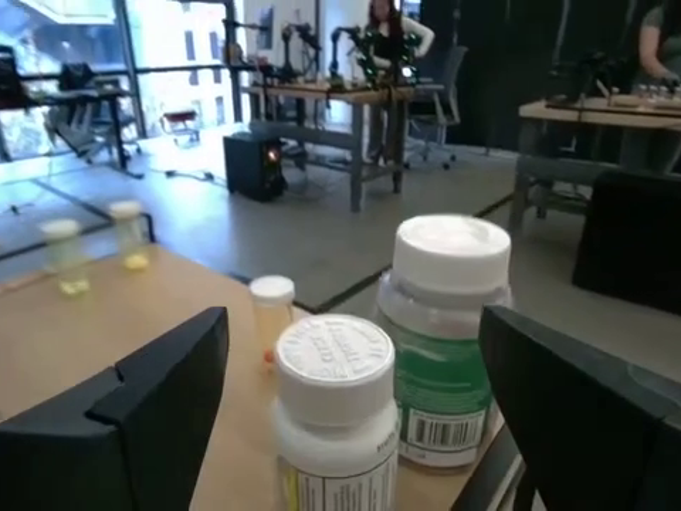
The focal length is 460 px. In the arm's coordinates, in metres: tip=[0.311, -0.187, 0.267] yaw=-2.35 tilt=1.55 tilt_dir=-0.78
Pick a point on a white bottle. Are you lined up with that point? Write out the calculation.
White bottle: pixel (332, 409)
Going straight down, the gripper lands: below the picture
Error right in the picture ≈ -0.008 m
Error up in the picture ≈ 0.022 m
Picture right, in the arm's axes = (cos(yaw), sin(yaw)) = (cos(-2.35), sin(-2.35)) = (-0.703, -0.711)
Picture up, in the arm's axes = (-sin(yaw), cos(yaw)) = (0.711, -0.703)
Move = error right * picture right + error up * picture up = -0.008 * (-0.703, -0.711) + 0.022 * (0.711, -0.703) = (0.021, -0.010) m
Target = tip + move = (0.311, -0.187) + (0.021, -0.010) = (0.332, -0.197) m
Length of the move = sqrt(0.021^2 + (-0.010)^2) = 0.023 m
Lined up (within 0.02 m)? 0.023 >= 0.02, so no
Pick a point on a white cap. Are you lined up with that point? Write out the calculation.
White cap: pixel (335, 349)
Going straight down, the gripper lands: below the picture
Error right in the picture ≈ -0.006 m
Error up in the picture ≈ 0.039 m
Picture right, in the arm's axes = (cos(yaw), sin(yaw)) = (cos(-2.35), sin(-2.35)) = (-0.703, -0.711)
Picture up, in the arm's axes = (-sin(yaw), cos(yaw)) = (0.711, -0.703)
Move = error right * picture right + error up * picture up = -0.006 * (-0.703, -0.711) + 0.039 * (0.711, -0.703) = (0.032, -0.023) m
Target = tip + move = (0.311, -0.187) + (0.032, -0.023) = (0.343, -0.210) m
Length of the move = sqrt(0.032^2 + (-0.023)^2) = 0.039 m
Lined up (within 0.02 m)? 0.039 >= 0.02, so no
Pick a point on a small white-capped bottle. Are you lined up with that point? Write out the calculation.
Small white-capped bottle: pixel (61, 229)
Going straight down, the gripper lands: below the picture
Error right in the picture ≈ -0.221 m
Error up in the picture ≈ 0.255 m
Picture right, in the arm's axes = (cos(yaw), sin(yaw)) = (cos(-2.35), sin(-2.35)) = (-0.703, -0.711)
Picture up, in the arm's axes = (-sin(yaw), cos(yaw)) = (0.711, -0.703)
Move = error right * picture right + error up * picture up = -0.221 * (-0.703, -0.711) + 0.255 * (0.711, -0.703) = (0.337, -0.022) m
Target = tip + move = (0.311, -0.187) + (0.337, -0.022) = (0.648, -0.209) m
Length of the move = sqrt(0.337^2 + (-0.022)^2) = 0.338 m
Lined up (within 0.02 m)? 0.338 >= 0.02, so no
